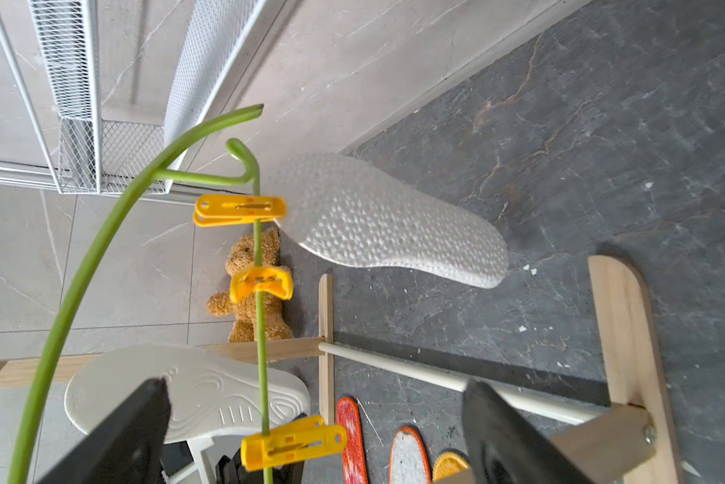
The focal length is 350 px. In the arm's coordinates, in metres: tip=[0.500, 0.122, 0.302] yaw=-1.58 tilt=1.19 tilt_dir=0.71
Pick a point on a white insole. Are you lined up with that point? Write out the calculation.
White insole: pixel (189, 393)
Going straight down, the gripper lands at: (686, 354)
Offset right in the image ≈ -0.268 m
Offset up in the image ≈ -0.041 m
Image right, in the arm's axes = (cos(yaw), sin(yaw)) = (cos(-1.58), sin(-1.58)) = (-0.009, -1.000)
Image up, in the arm's axes = (-sin(yaw), cos(yaw)) = (1.000, -0.009)
Move = offset right × image right + offset up × image up = -0.268 × (-0.009, -1.000) + (-0.041) × (1.000, -0.009) = (-0.039, 0.268) m
Goal = tip + move = (0.500, 0.122) + (-0.039, 0.268) = (0.461, 0.390) m
Distance to move = √((-0.039)² + 0.268²) = 0.271 m
Lined up (within 0.02 m)? 0.271 ≥ 0.02, so no
